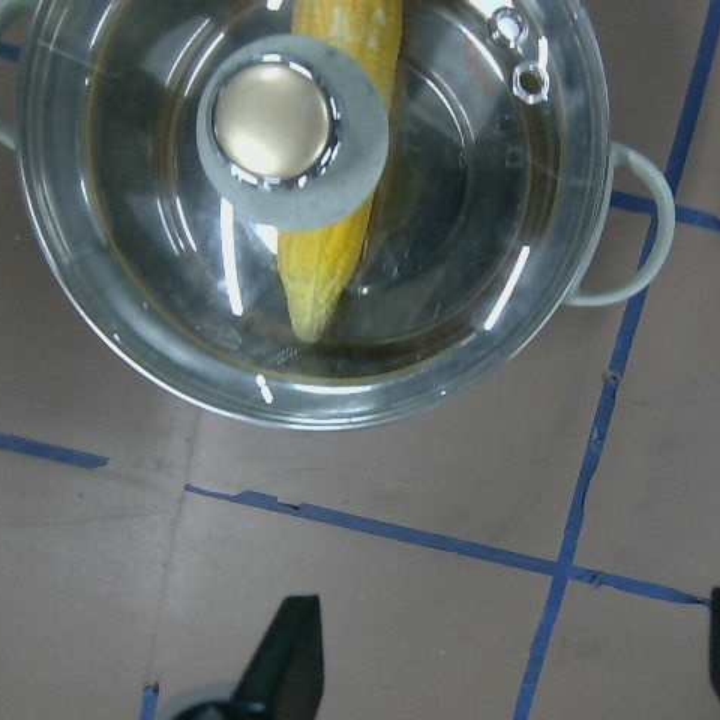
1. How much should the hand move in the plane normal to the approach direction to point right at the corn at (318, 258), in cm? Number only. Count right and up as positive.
[-8, 9]
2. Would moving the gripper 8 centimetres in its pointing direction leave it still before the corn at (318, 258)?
yes
